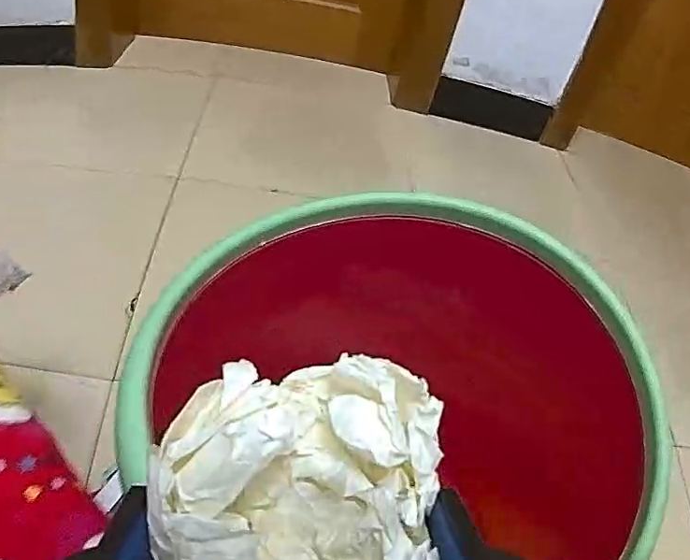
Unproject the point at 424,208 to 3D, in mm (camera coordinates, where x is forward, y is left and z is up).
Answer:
(306, -42, 38)

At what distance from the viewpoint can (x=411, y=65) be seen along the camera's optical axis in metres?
1.473

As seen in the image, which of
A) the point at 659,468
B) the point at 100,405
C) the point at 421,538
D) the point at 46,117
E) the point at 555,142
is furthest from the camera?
the point at 555,142

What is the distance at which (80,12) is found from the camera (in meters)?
1.298

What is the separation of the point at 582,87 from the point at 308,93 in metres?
0.765

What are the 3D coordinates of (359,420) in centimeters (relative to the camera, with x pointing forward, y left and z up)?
(10.0, -0.3, -2.5)

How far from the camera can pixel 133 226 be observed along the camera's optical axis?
1.026m

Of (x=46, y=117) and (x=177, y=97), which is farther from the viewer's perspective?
(x=177, y=97)

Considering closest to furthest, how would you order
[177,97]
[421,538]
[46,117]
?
[421,538], [46,117], [177,97]

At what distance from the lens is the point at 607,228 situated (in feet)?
4.565

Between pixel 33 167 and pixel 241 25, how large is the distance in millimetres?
787

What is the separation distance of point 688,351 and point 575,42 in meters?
0.845

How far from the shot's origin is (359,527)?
0.092 metres

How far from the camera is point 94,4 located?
1.291 metres

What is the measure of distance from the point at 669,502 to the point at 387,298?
0.836 metres

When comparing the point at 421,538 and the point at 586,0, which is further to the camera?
the point at 586,0

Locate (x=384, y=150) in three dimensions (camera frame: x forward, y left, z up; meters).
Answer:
(1.376, -0.098, 0.315)

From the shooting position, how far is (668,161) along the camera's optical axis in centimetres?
184.1

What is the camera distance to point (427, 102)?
5.022 ft

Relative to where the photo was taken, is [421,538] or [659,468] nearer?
[421,538]

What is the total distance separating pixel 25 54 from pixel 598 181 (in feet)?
5.485

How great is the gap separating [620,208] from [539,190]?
0.277 meters

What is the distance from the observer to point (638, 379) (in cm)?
25.2
